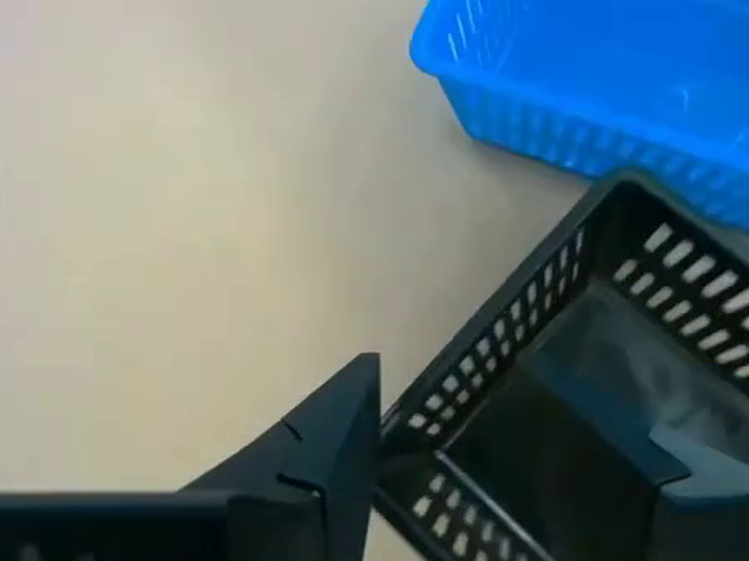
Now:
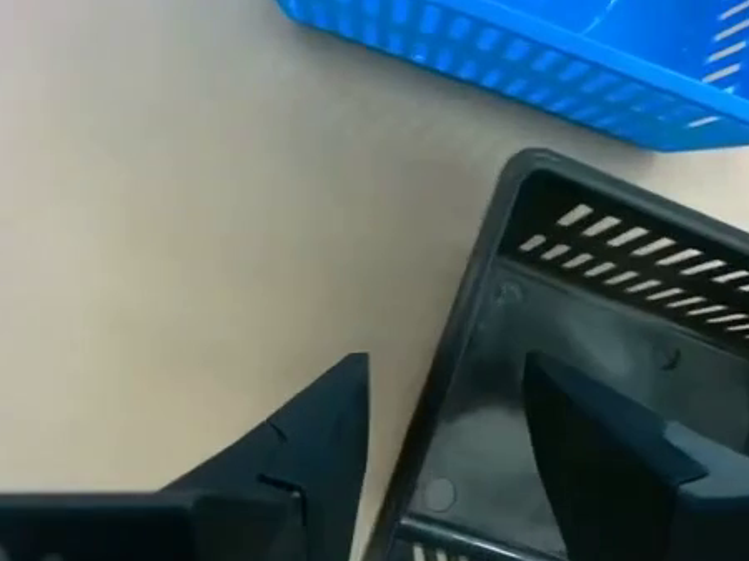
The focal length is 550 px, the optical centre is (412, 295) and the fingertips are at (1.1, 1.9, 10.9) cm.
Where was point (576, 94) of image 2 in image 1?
[705, 191]
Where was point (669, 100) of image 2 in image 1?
out of view
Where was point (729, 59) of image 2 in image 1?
out of view
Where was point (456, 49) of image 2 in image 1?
[602, 157]
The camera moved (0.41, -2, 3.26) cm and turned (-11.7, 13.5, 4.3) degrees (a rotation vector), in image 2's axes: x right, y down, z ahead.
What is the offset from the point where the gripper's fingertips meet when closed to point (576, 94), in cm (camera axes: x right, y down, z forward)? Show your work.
Match in image 1: (705, 191)
Lens distortion: small
Corrected for the turn = (705, 191) rotated by (11.7, -13.5, -4.3) degrees = (555, 66)
Disparity in y = 66 - 94 = -28 px
Pixels from centre = 66 - 295 = -229 px
Depth = (focal length * move down - pixels from centre * move ahead) / disparity = (550 * (-2) - (-229) * 3.26) / (-28) = (-1100 - (-746.54)) / (-28) = -353.46 / (-28) = 12.6 cm
Right of the camera = (x - centre x) * depth / focal length = (576 - 412) * 12.6 / 550 = 3.8 cm
Down from the camera = (y - centre y) * depth / focal length = (94 - 295) * 12.6 / 550 = -4.6 cm
From the fingertips = (right, down, depth) - fingertips = (3.8, -4.6, 12.6) - (1.1, 1.9, 10.9) = (2.7, -6.5, 1.7) cm
Between the fingers? no
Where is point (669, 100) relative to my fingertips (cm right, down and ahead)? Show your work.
Match in image 1: out of view, so can't triangulate
Depth ≈ 11.6 cm
Right of the camera = (x - centre x) * depth / focal length = (669 - 412) * 11.6 / 550 = 5.4 cm
Down from the camera = (y - centre y) * depth / focal length = (100 - 295) * 11.6 / 550 = -4.1 cm
From the fingertips = (right, down, depth) - fingertips = (5.4, -4.1, 11.6) - (1.1, 1.9, 10.9) = (4.3, -6.0, 0.7) cm
Between the fingers? no
